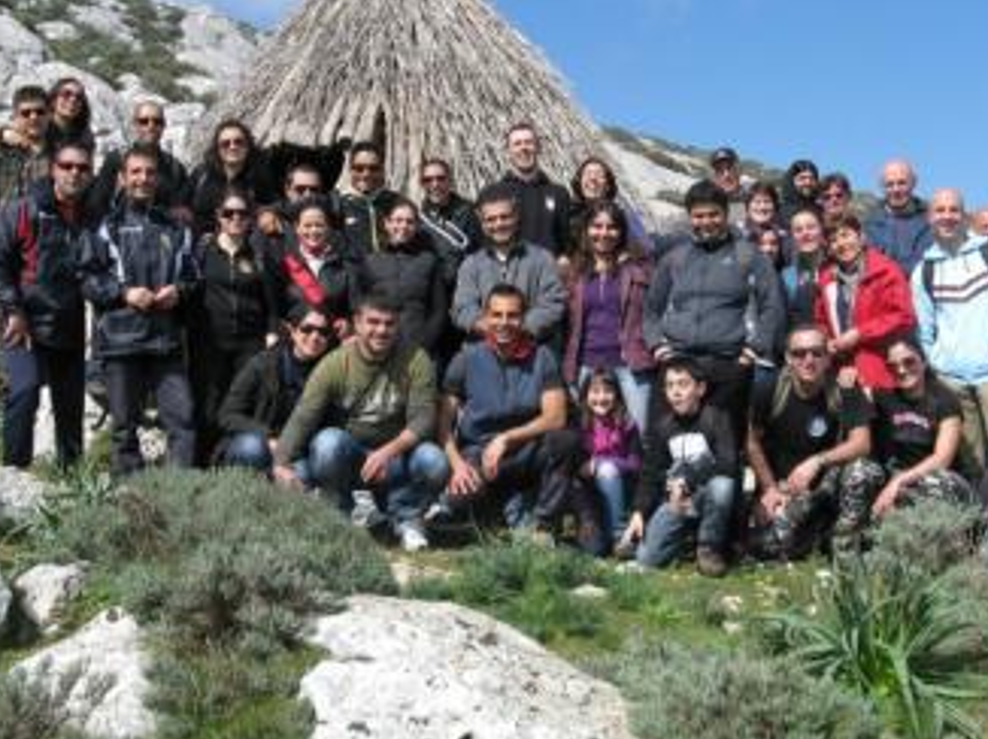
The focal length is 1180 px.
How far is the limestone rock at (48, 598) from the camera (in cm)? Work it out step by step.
Edge pixels: (46, 562), (46, 633)
True size ≈ 30.0 cm
Size in pixels = 633 − 562 = 71 px
Depth = focal length × true size ÷ size in pixels = 1180 × 30.0 ÷ 71 = 498.6 cm
